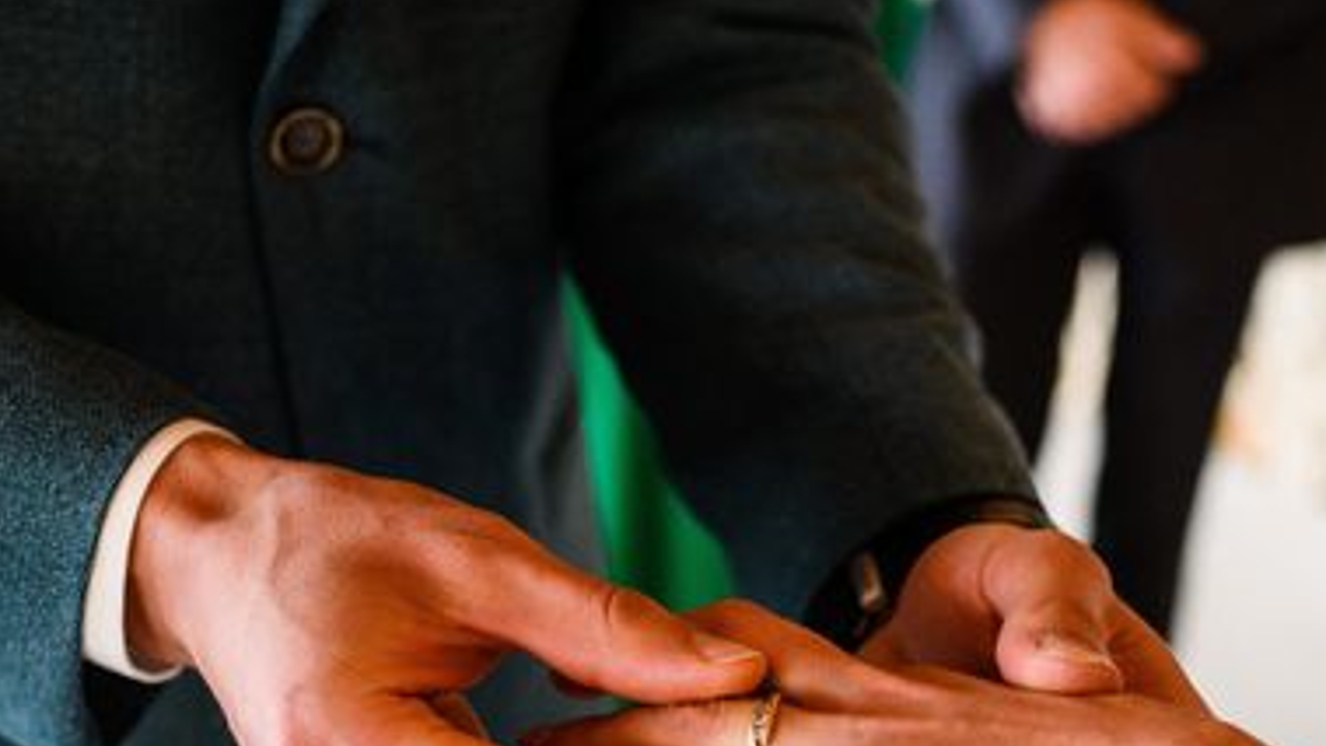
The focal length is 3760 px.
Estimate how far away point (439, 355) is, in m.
1.224
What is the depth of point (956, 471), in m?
1.215
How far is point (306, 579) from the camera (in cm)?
104.3
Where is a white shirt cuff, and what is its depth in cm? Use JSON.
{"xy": [117, 558], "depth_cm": 106.5}
